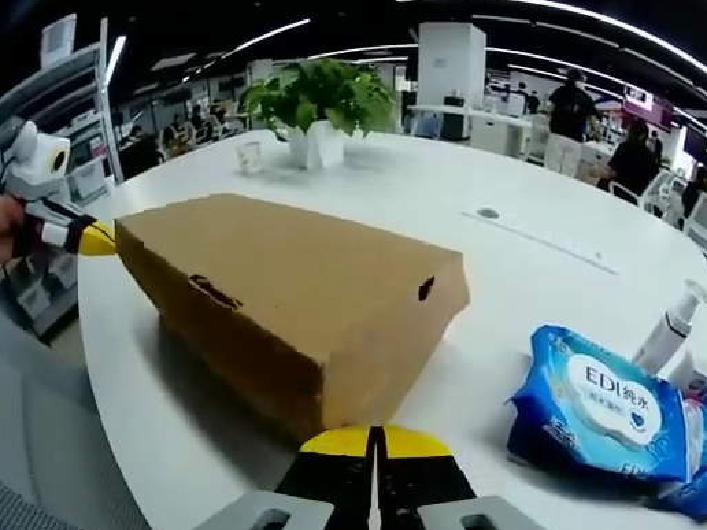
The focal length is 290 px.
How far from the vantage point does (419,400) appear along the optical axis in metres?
0.198

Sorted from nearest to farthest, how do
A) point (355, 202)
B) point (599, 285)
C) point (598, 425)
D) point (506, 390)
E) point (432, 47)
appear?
point (598, 425) < point (506, 390) < point (599, 285) < point (355, 202) < point (432, 47)

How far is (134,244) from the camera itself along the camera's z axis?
0.659 feet

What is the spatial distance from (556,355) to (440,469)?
0.170m

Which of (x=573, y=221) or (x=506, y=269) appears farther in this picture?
(x=573, y=221)

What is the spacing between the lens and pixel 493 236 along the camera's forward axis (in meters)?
0.400

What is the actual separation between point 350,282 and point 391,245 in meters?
0.058

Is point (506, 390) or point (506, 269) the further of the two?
point (506, 269)

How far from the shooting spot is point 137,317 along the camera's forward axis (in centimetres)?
28.8

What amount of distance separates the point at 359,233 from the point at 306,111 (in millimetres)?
455

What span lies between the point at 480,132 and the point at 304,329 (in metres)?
3.248

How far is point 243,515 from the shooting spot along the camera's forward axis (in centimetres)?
4.5

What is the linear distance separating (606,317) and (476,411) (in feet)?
0.742

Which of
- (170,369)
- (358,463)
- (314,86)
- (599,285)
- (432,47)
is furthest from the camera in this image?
(432,47)

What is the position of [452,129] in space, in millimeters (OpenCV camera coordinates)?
(1378, -1977, 3669)

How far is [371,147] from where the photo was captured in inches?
36.37

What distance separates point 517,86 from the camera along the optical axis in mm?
4443

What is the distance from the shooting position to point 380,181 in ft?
1.994

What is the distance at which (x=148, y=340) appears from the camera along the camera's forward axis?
25.7 centimetres

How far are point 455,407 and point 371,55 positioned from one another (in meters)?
6.739

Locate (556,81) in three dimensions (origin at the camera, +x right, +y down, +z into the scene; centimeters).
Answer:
(394.9, -386.4, 389.2)

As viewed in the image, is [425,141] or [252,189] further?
[425,141]

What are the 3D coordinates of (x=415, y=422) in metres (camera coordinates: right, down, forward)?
(0.044, 0.114, 0.184)
